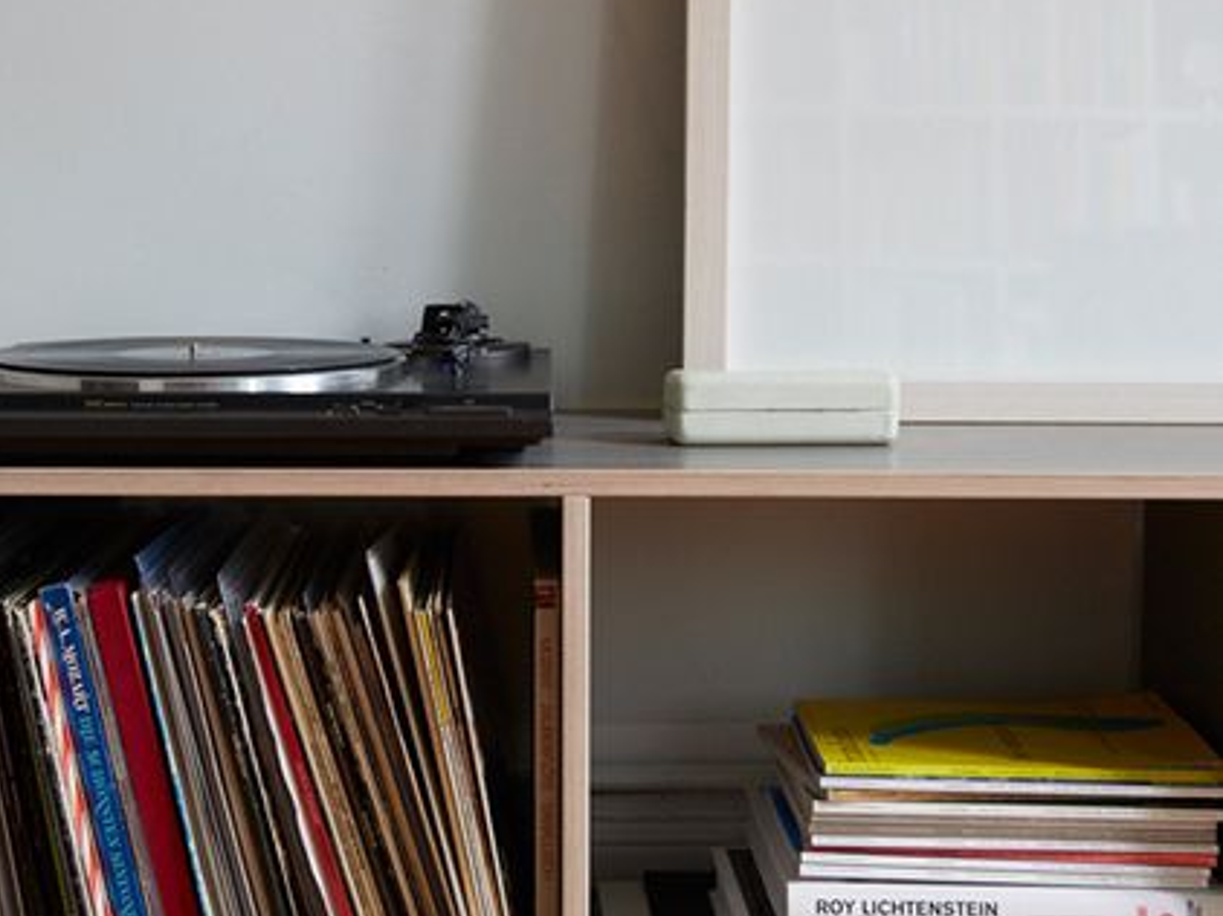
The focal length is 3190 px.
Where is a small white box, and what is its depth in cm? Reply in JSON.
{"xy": [781, 407], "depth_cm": 221.5}
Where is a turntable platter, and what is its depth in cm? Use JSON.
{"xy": [189, 366], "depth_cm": 213.9}
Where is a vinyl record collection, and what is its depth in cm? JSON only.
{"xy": [186, 789], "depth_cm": 214.7}
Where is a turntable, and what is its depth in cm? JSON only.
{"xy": [239, 401], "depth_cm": 210.4}
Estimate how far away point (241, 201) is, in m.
2.44
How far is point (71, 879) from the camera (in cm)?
213.2
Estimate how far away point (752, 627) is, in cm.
249.8
